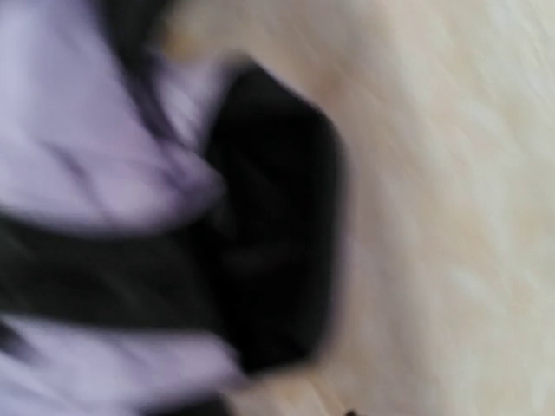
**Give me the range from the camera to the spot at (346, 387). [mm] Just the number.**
161

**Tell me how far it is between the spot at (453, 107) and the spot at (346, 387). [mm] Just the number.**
133

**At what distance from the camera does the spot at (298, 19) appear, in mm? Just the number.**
167

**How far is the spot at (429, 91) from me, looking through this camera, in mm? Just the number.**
190

